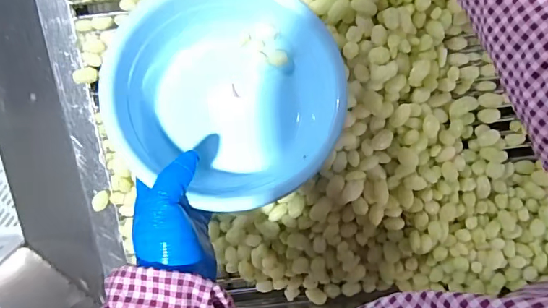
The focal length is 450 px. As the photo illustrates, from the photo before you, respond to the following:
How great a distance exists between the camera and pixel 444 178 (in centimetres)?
52.0

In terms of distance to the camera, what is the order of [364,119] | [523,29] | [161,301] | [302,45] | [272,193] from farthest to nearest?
[364,119] > [302,45] > [272,193] > [161,301] > [523,29]

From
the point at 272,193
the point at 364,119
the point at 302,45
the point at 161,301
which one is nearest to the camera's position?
the point at 161,301

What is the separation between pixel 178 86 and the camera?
0.47 metres

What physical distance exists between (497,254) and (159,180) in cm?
41.1

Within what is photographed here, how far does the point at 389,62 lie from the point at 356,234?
0.705ft

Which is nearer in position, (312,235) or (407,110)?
(407,110)

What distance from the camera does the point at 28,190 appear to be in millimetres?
686

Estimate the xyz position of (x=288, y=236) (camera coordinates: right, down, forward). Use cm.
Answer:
(1.9, 10.1, 55.9)

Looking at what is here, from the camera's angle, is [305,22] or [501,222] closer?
[305,22]

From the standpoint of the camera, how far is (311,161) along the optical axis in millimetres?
420

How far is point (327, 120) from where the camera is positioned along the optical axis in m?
0.43

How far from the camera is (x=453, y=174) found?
1.695ft

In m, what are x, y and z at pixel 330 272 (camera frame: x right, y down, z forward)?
(0.077, 0.156, 0.596)

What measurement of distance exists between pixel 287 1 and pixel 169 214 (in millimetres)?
224

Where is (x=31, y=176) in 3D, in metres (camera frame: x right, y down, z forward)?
(-0.347, 0.030, 0.686)

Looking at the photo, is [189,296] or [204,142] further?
[204,142]

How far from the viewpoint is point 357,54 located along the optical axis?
1.592ft

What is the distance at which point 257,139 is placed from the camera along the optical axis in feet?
1.58

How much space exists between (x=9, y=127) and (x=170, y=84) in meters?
0.32

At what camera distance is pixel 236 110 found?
48.3 centimetres

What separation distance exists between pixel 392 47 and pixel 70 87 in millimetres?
385

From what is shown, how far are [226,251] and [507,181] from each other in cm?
36.4
